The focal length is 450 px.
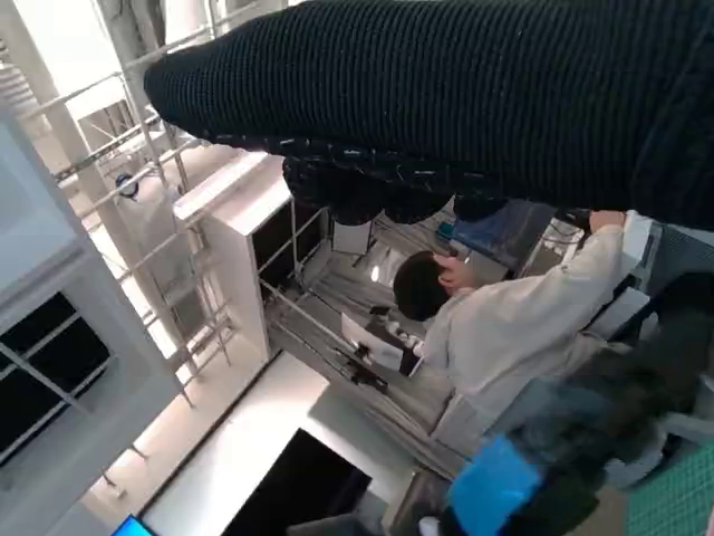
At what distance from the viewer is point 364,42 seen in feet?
0.232

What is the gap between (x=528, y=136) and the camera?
0.065 metres

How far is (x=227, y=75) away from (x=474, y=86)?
45 millimetres

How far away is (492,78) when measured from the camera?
0.212 ft

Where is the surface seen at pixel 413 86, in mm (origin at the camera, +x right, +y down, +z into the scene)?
(9, -28, 69)

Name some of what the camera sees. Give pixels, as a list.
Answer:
- person (501, 324)

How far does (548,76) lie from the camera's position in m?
0.062

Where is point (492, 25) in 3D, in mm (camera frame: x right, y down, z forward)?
(20, -35, 64)

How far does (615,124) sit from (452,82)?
0.076 ft

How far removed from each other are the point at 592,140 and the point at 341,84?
0.039 meters

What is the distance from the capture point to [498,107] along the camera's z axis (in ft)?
0.216

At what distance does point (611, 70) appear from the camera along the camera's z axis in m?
0.058

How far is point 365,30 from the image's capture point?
0.071 m

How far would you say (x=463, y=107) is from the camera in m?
0.067
